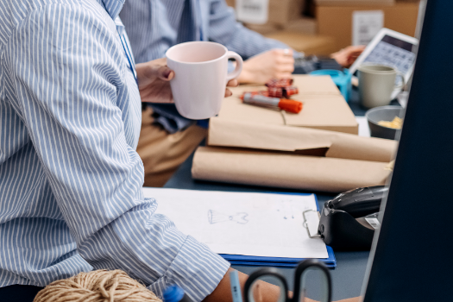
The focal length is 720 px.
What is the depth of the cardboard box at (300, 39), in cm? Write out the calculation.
Opposite edges: (266, 34), (335, 49)
Physical size ≈ 34.0 cm
Size in the image = √((335 - 266)² + (49 - 34)²) = 71 px
Depth = focal length × physical size / size in the image = 720 × 34.0 / 71 = 344.8 cm
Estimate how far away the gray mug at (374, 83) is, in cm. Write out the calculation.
Opposite edges: (369, 63), (369, 108)
Physical size ≈ 10.3 cm
Size in the image = 108 - 63 = 45 px
Depth = focal length × physical size / size in the image = 720 × 10.3 / 45 = 164.8 cm
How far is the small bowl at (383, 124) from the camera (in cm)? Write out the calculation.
Opposite edges: (365, 115), (404, 115)
Physical size ≈ 7.8 cm
Size in the image = 404 - 365 = 39 px
Depth = focal length × physical size / size in the image = 720 × 7.8 / 39 = 144.0 cm
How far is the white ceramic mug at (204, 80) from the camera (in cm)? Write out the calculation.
Opposite edges: (203, 41), (203, 119)
Physical size ≈ 12.8 cm
Size in the image = 119 - 41 = 78 px
Depth = focal length × physical size / size in the image = 720 × 12.8 / 78 = 118.2 cm
